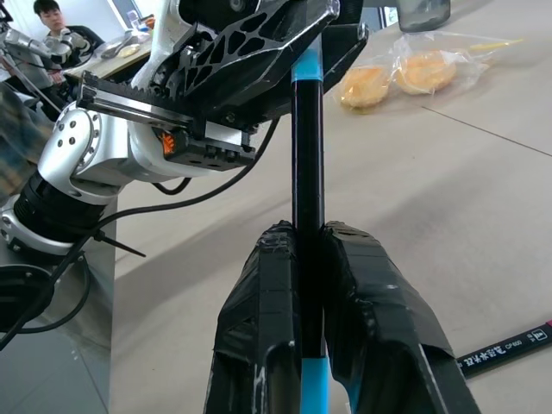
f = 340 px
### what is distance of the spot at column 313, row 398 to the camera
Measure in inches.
Its depth is about 3.3 in.

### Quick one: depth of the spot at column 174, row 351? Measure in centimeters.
Close to 25.4 cm.

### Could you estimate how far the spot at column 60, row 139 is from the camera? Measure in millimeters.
Estimated at 222 mm.

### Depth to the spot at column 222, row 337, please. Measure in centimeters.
I'd estimate 6.0 cm.

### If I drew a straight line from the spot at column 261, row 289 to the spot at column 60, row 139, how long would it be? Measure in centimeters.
21.8 cm

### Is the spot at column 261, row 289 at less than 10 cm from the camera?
yes

